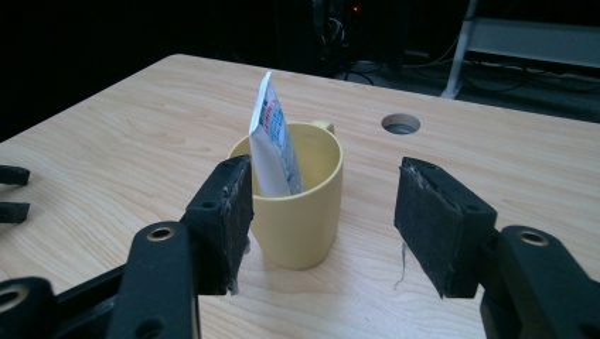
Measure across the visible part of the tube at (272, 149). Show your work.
Physical size: about 6.5 cm
Edges: (258, 92), (283, 195)
Size in pixels = sqrt((283 - 258)^2 + (195 - 92)^2) = 106 px
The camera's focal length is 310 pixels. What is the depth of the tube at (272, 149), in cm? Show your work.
Depth = focal length * physical size / size in pixels = 310 * 6.5 / 106 = 19.0 cm
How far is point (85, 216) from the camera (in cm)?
34.6
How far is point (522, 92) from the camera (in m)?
1.62
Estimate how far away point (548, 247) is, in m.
0.06
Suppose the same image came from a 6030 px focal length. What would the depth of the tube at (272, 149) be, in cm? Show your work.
Depth = focal length * physical size / size in pixels = 6030 * 6.5 / 106 = 369.8 cm
